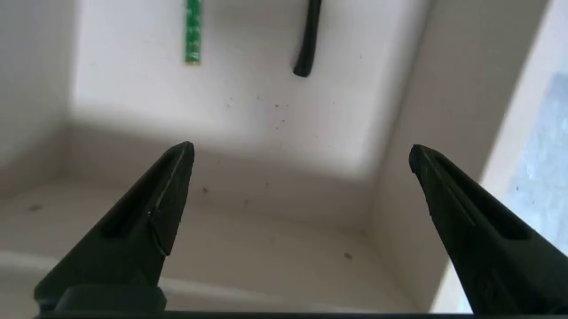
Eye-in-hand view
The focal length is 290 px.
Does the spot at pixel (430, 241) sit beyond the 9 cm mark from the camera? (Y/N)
Y

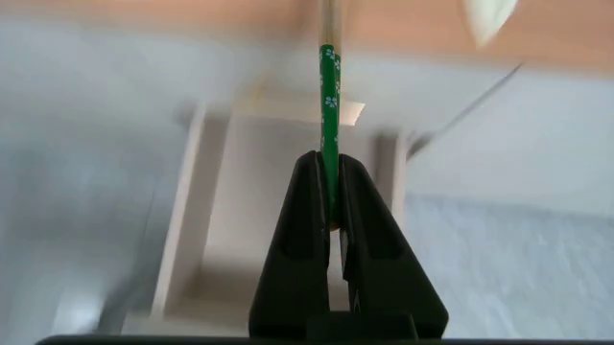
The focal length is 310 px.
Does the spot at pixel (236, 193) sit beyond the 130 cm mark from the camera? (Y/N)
N

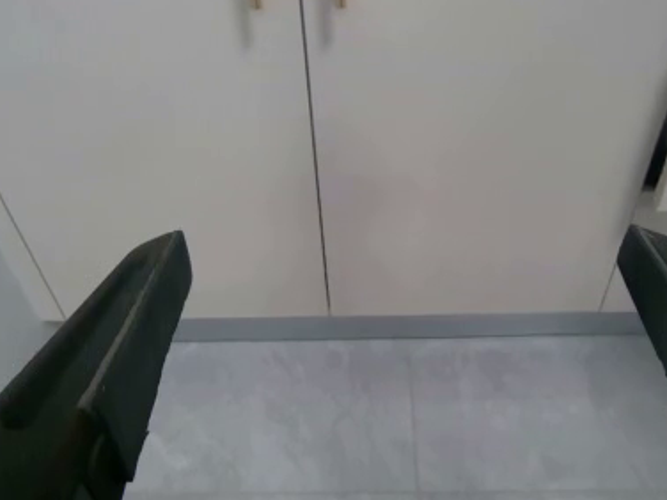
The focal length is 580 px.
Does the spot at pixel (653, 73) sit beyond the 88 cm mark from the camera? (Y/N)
N

